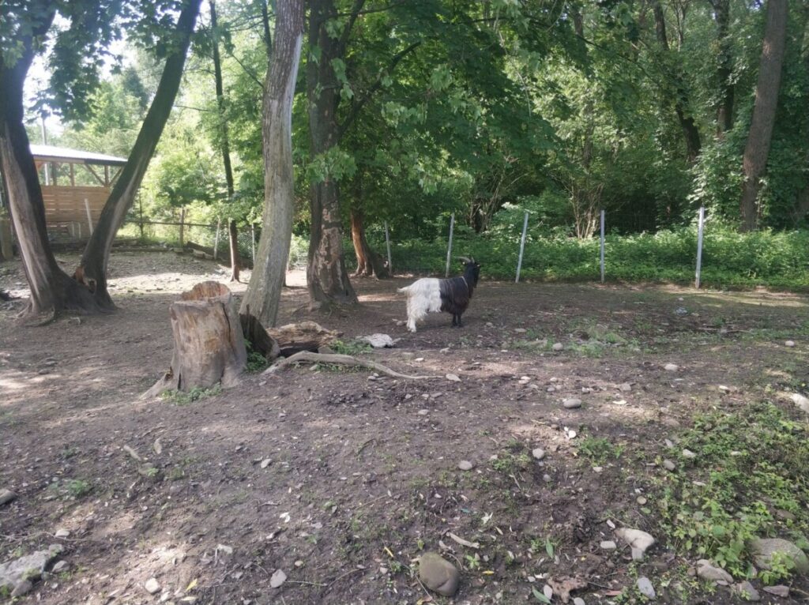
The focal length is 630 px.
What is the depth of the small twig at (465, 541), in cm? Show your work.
Edge pixels: (446, 535), (479, 548)
True size ≈ 16.4 cm
Apparent size = √((479 - 446)² + (548 - 535)²) = 35 px
Distance = focal length · true size / apparent size = 630 · 16.4 / 35 = 295.2 cm
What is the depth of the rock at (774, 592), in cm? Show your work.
Edge pixels: (763, 588), (789, 593)
True size ≈ 11.2 cm
Apparent size = √((789 - 763)² + (593 - 588)²) = 26 px
Distance = focal length · true size / apparent size = 630 · 11.2 / 26 = 271.4 cm
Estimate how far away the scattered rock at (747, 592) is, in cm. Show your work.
Edge pixels: (737, 582), (756, 601)
True size ≈ 10.7 cm
Apparent size = √((756 - 737)² + (601 - 582)²) = 27 px
Distance = focal length · true size / apparent size = 630 · 10.7 / 27 = 249.7 cm
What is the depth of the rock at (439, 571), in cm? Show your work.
Edge pixels: (439, 554), (439, 594)
True size ≈ 16.2 cm
Apparent size = 594 - 554 = 40 px
Distance = focal length · true size / apparent size = 630 · 16.2 / 40 = 255.2 cm
